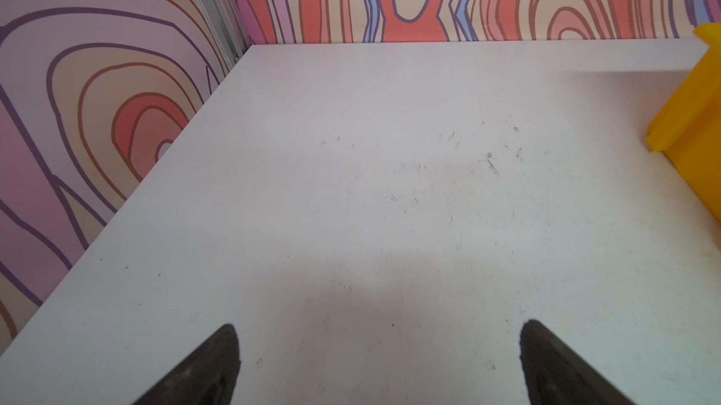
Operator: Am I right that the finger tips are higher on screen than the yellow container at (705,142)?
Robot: no
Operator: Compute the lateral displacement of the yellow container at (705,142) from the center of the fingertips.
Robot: right by 22.7 cm
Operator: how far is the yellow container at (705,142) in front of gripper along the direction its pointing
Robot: about 11.8 cm
